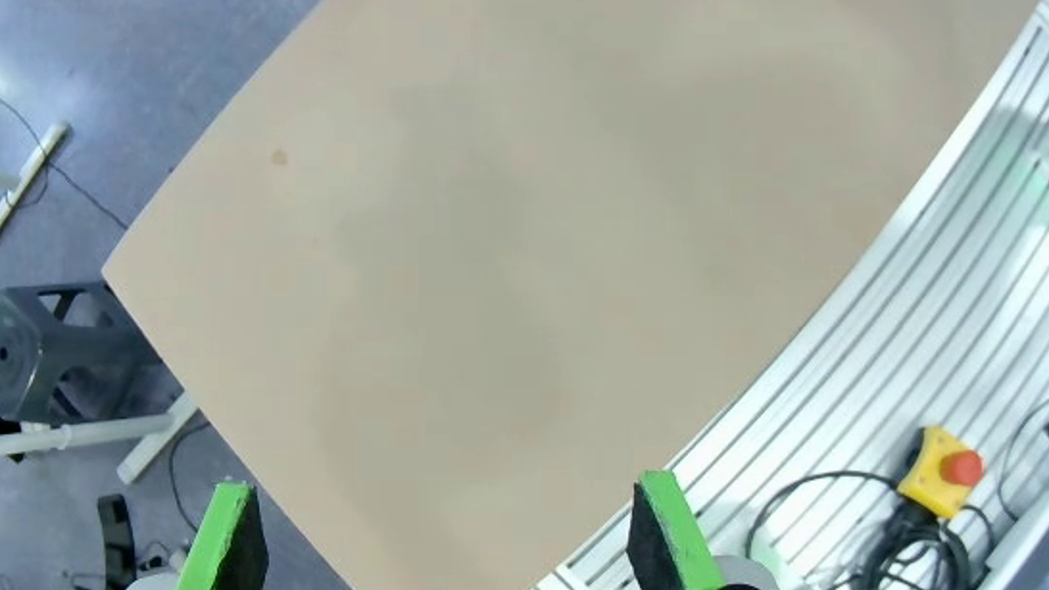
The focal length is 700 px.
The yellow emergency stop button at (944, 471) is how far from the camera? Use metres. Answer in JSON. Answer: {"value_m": 0.581}
